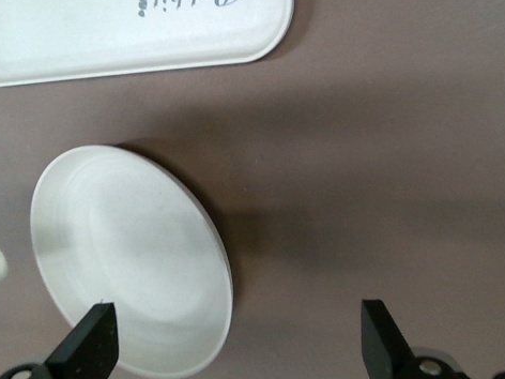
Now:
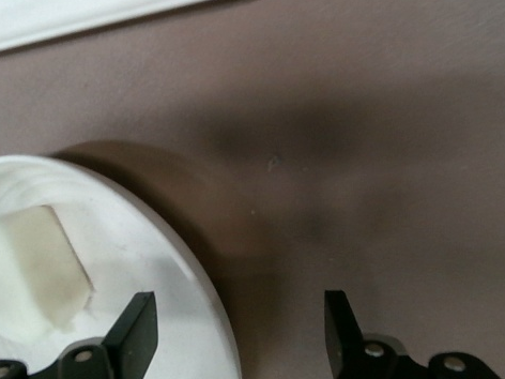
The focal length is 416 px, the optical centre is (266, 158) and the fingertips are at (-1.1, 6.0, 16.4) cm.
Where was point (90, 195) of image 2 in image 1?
[140, 172]
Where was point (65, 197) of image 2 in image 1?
[123, 173]
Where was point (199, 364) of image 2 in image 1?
[206, 285]
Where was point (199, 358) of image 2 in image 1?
[207, 281]
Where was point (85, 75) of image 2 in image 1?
[142, 96]
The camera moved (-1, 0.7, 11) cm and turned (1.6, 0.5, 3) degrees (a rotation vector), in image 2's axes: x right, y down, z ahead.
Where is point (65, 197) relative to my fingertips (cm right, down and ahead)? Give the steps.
Match in image 1: (123, 173)
Lens distortion: small
With the camera's turn undone = (123, 173) rotated by (-1.6, -0.5, -3) degrees = (120, 192)
Shift in x = 120 − 65 = 55 px
Pixels from centre = 120 − 266 = -146 px
Depth = (focal length × move right − pixels from centre × move ahead) / shift = (416 × (-1) − (-146) × 11) / 55 = (-416 − (-1606)) / 55 = 1190 / 55 = 21.6 cm
Right of the camera = (x − centre x) × depth / focal length = (65 − 266) × 21.6 / 416 = -10.4 cm
Down from the camera = (y − centre y) × depth / focal length = (197 − 158) × 21.6 / 416 = 2.0 cm
From the fingertips = (right, down, depth) − fingertips = (-10.4, 2.0, 21.6) − (-1.1, 6.0, 16.4) = (-9.3, -4.0, 5.2) cm
Between the fingers? no
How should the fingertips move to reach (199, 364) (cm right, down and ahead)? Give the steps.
Match in image 1: (206, 285)
Lens distortion: small
With the camera's turn undone = (206, 285) rotated by (-1.6, -0.5, -3) degrees = (209, 301)
Shift in y = 301 − 364 = -63 px
Pixels from centre = 301 − 158 = 143 px
Depth = (focal length × move down − pixels from centre × move ahead) / shift = (416 × 0.7 − 143 × 11) / (-63) = (291.2 − 1573) / (-63) = -1281.8 / (-63) = 20.3 cm
Right of the camera ≈ -3.3 cm
Down from the camera ≈ 10.2 cm
From the fingertips = (right, down, depth) − fingertips = (-3.3, 10.2, 20.3) − (-1.1, 6.0, 16.4) = (-2.2, 4.2, 3.9) cm
Between the fingers? no
